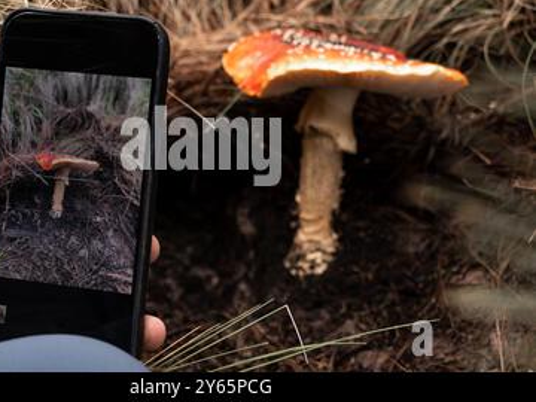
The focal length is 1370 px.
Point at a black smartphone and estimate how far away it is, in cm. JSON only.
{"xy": [70, 176], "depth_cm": 59.9}
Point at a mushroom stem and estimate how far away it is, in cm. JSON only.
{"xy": [320, 176], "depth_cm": 83.4}
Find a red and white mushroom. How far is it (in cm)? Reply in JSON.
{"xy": [326, 112], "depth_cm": 81.9}
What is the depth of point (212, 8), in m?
0.933
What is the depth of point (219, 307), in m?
0.850
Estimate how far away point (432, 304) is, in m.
0.798
